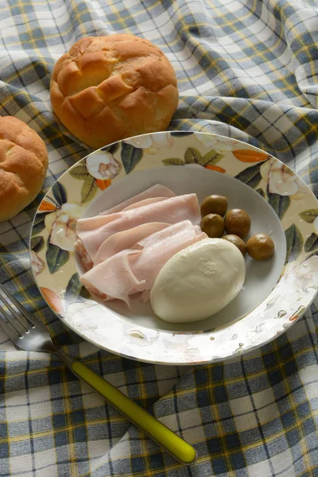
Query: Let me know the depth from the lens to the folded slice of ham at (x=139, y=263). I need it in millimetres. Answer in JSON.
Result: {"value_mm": 537}
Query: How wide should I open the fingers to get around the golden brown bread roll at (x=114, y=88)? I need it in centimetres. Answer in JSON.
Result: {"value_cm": 10.1}
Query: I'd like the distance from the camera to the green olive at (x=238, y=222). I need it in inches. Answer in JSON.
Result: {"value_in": 22.3}
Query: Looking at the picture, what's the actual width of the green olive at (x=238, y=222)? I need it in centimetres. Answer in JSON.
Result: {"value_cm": 1.9}
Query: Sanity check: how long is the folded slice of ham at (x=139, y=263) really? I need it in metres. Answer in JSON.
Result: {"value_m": 0.086}
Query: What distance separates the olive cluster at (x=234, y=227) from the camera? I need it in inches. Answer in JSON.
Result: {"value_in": 22.4}
